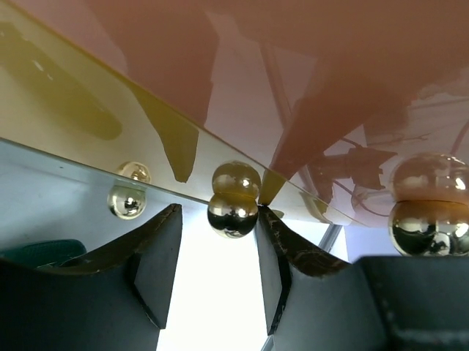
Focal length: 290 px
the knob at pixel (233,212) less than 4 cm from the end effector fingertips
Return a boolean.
True
